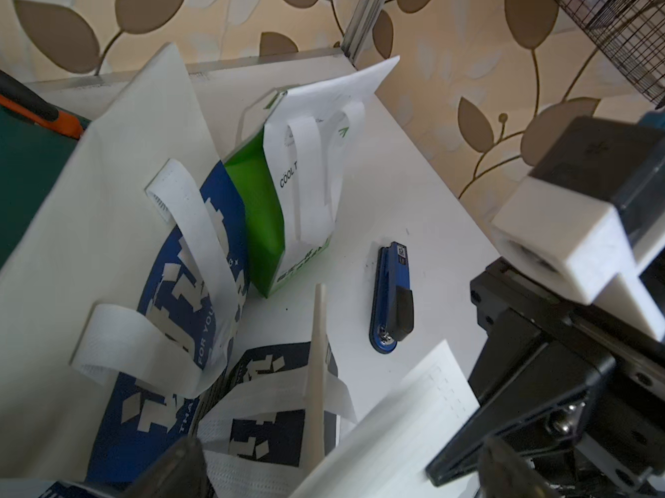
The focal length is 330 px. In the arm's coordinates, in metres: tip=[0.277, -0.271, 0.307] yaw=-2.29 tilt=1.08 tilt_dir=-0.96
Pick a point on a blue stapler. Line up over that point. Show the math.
Blue stapler: at (391, 319)
Spot straight below the gripper: (243, 473)
Error right in the picture ≈ 0.178 m
Error up in the picture ≈ 0.165 m
Picture right, in the arm's axes = (cos(yaw), sin(yaw)) = (cos(-2.29), sin(-2.29)) = (-0.659, -0.752)
Picture up, in the arm's axes = (-sin(yaw), cos(yaw)) = (0.752, -0.659)
Move = error right * picture right + error up * picture up = 0.178 * (-0.659, -0.752) + 0.165 * (0.752, -0.659) = (0.007, -0.243) m
Target = tip + move = (0.277, -0.271) + (0.007, -0.243) = (0.284, -0.514) m
Length of the move = sqrt(0.007^2 + (-0.243)^2) = 0.243 m
Lined up before the move (within 0.02 m)? 0.243 >= 0.02, so no
